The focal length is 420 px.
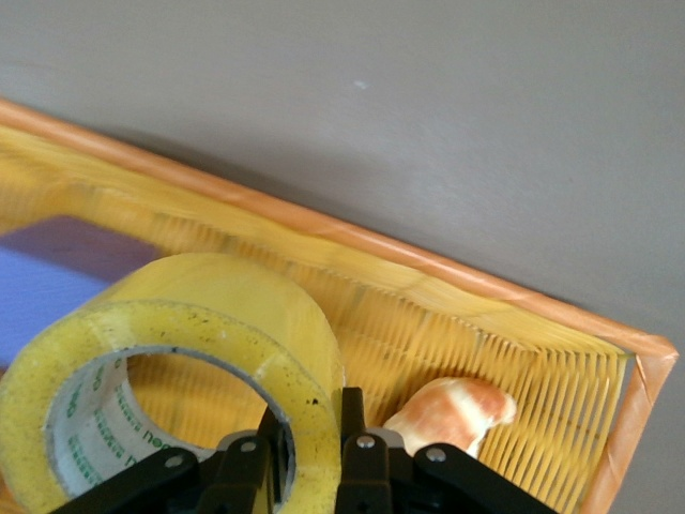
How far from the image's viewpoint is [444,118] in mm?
250

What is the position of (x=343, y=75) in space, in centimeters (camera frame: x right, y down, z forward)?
(-0.1, -10.8, 24.4)

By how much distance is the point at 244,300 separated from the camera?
0.403 feet

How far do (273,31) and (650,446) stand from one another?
1.238 feet

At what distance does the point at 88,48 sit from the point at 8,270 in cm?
13.7

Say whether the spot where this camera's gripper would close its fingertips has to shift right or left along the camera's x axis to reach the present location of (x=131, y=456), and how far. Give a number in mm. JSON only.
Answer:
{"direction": "left", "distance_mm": 70}

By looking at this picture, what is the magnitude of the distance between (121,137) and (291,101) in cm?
10.6

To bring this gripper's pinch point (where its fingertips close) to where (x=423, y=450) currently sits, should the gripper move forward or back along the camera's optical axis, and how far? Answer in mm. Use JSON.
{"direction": "back", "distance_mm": 51}

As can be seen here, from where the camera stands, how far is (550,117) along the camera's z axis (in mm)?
251

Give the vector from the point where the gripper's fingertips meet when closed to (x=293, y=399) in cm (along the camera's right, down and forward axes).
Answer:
(-0.4, -1.9, -4.5)

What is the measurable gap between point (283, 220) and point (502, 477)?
0.431ft

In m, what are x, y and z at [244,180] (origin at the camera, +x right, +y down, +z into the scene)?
(-0.062, -0.048, 0.255)

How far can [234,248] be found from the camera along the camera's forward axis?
0.25 m

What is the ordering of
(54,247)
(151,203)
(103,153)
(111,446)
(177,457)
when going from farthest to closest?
1. (151,203)
2. (54,247)
3. (103,153)
4. (111,446)
5. (177,457)

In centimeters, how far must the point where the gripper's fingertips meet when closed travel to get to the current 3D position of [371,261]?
7.5

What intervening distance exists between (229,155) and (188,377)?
0.15 metres

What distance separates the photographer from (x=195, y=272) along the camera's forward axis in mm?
131

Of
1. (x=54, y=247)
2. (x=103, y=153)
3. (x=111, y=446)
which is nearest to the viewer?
(x=111, y=446)

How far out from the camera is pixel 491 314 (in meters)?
0.23

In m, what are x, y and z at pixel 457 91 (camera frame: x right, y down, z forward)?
(0.068, -0.100, 0.247)

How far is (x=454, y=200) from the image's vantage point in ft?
0.85

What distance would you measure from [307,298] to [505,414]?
0.17 meters

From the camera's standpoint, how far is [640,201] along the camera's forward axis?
10.30 inches

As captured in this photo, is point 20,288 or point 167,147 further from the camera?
point 167,147

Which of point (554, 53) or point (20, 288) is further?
point (554, 53)

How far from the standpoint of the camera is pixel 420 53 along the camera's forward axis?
0.24 m

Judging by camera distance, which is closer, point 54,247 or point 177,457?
point 177,457
